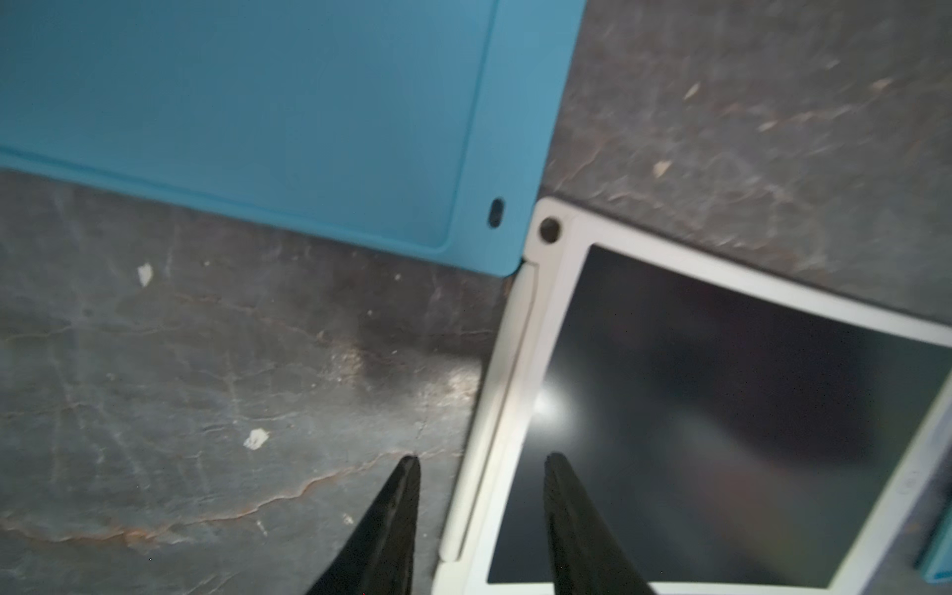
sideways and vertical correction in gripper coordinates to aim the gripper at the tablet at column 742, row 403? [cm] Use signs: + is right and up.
[11.6, -2.0]
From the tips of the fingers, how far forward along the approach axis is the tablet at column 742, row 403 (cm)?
4.8
